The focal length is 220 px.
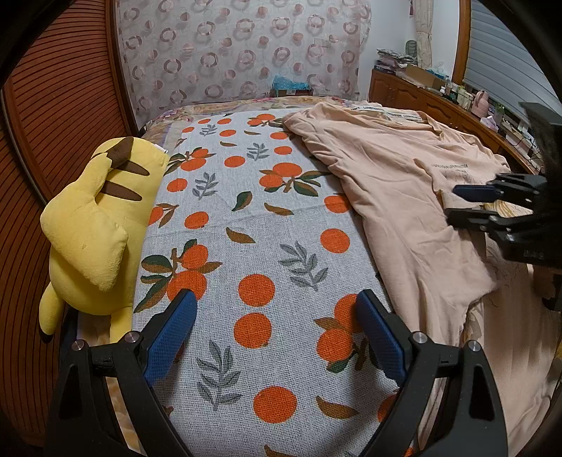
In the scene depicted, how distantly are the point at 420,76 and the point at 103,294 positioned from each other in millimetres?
2144

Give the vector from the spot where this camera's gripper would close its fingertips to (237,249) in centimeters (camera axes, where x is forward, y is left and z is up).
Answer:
(0.5, 2.3, 2.7)

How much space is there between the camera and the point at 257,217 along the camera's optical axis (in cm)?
15.2

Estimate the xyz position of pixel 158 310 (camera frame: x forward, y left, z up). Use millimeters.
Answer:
(107, 67, -42)

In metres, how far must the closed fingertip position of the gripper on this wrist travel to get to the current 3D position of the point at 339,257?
0.05

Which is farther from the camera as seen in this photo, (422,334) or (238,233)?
(238,233)

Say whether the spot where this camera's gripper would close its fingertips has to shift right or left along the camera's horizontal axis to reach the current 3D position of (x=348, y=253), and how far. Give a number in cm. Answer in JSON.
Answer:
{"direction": "right", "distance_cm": 4.7}

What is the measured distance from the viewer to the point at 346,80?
158.7 centimetres

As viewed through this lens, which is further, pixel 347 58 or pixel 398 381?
pixel 347 58

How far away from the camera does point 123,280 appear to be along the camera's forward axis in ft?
0.91

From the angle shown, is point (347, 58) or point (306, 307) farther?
point (347, 58)

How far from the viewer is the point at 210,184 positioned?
0.580 feet

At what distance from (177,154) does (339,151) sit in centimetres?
17.0

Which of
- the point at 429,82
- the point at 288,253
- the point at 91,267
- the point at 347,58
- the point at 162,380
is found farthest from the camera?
the point at 347,58

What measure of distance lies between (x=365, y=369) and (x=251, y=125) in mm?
277

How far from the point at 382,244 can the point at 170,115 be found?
1.23 metres

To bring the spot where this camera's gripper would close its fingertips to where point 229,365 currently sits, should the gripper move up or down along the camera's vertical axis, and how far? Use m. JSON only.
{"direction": "down", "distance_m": 0.028}

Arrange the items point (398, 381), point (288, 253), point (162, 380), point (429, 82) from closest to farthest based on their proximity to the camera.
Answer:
point (398, 381) → point (162, 380) → point (288, 253) → point (429, 82)

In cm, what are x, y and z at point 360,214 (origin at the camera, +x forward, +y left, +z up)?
(14.9, -6.2, 1.6)

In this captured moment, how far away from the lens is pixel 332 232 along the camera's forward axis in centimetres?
14.3

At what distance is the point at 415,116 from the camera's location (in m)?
0.31

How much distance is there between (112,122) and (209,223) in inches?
38.66

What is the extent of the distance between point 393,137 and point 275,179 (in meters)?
0.18

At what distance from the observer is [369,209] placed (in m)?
0.15

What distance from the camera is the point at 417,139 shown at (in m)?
0.24

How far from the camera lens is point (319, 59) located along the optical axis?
142.0 centimetres

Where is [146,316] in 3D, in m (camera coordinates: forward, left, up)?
(0.104, 0.074, -0.046)
